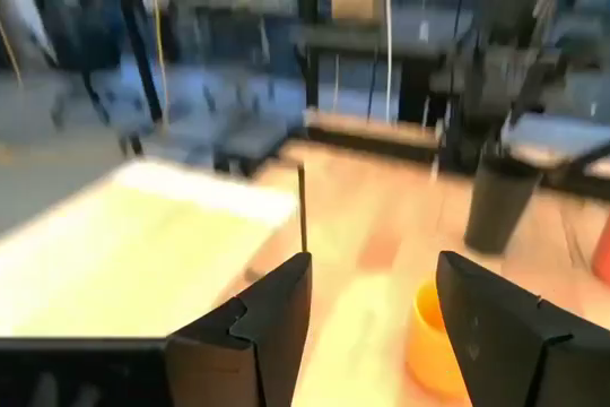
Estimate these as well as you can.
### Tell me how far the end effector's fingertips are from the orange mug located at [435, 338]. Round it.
24 cm

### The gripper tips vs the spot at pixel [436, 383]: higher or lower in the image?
higher

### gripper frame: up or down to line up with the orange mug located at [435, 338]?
down

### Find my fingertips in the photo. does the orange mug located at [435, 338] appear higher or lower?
lower

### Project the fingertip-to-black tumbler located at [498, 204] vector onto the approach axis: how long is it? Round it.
35 cm

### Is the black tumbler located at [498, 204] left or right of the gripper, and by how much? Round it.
19 cm right

